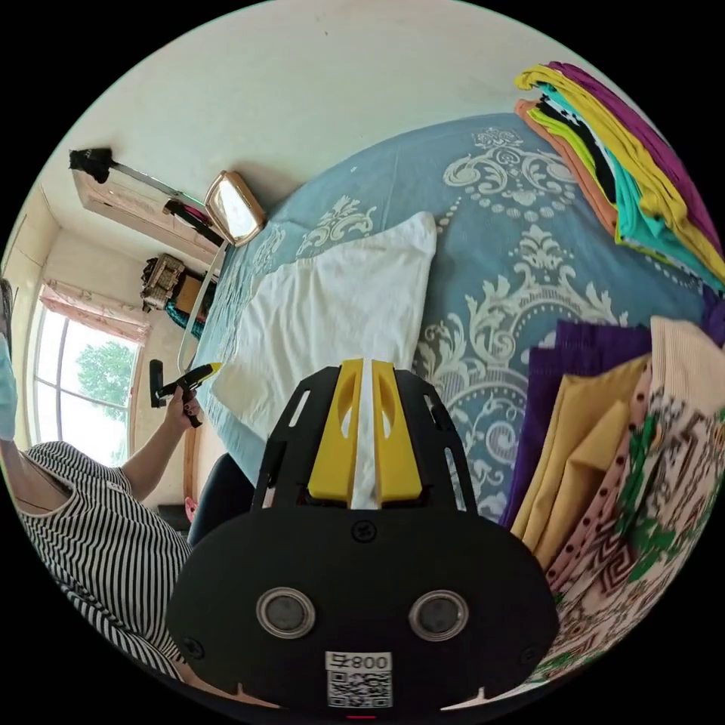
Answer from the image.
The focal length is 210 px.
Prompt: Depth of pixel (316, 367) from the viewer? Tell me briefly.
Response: 336 mm or so.

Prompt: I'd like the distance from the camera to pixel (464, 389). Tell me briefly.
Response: 198 mm.

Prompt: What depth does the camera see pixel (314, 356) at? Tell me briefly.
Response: Maybe 345 mm.

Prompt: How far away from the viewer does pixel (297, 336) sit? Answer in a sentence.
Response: It's roughly 391 mm from the lens.

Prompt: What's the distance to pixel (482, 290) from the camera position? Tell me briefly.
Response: Approximately 206 mm.

